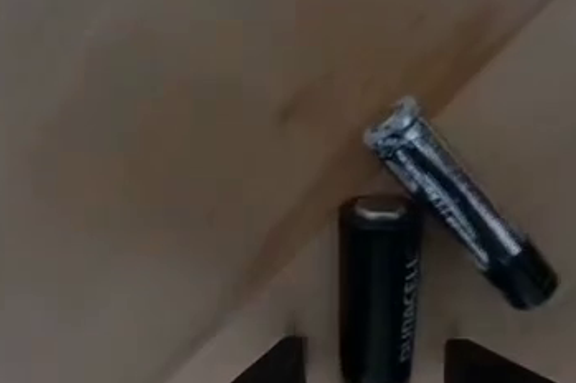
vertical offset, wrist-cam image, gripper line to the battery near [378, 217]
Up by 33 mm.
